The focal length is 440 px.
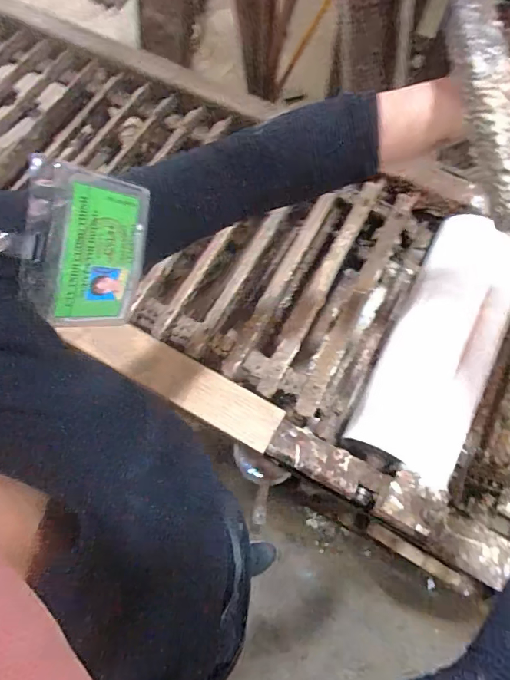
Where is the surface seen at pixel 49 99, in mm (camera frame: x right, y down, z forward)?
(-480, -562, 1029)

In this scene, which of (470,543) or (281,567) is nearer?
(470,543)

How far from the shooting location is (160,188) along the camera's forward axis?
518 mm

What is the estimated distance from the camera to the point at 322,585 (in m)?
1.344

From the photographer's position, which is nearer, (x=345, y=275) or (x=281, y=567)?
(x=345, y=275)

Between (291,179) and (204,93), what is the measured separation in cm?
55.8

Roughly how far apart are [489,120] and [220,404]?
1.491 feet

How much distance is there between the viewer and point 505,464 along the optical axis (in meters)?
0.675

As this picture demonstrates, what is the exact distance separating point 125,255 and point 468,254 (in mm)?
641

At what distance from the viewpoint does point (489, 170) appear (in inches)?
10.57

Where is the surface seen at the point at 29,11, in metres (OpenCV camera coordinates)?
(-0.530, -0.772, 1.035)

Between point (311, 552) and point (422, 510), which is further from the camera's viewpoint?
point (311, 552)

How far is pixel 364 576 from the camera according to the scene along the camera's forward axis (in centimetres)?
134.5

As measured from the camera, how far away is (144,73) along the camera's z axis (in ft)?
3.109

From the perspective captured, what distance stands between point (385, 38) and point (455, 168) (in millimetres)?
494

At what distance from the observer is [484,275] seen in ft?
2.440

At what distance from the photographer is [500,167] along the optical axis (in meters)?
0.261

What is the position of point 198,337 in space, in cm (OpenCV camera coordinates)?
(-9.4, -0.4, 73.1)

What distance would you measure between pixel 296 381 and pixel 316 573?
0.968 metres

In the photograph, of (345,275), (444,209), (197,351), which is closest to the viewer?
(197,351)

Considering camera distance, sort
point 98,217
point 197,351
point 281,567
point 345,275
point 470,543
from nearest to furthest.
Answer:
point 98,217
point 470,543
point 197,351
point 345,275
point 281,567

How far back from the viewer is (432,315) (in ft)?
2.408

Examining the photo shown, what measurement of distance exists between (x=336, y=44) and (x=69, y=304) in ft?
3.866
